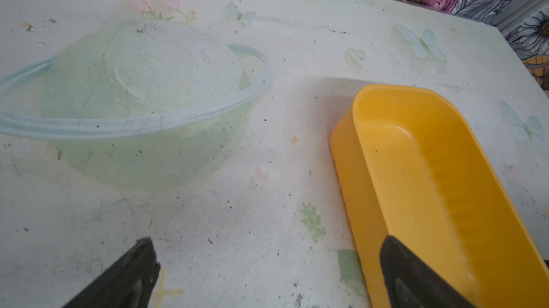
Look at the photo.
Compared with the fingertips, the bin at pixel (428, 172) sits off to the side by eight inches to the right.
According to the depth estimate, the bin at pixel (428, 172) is twelve inches from the camera.
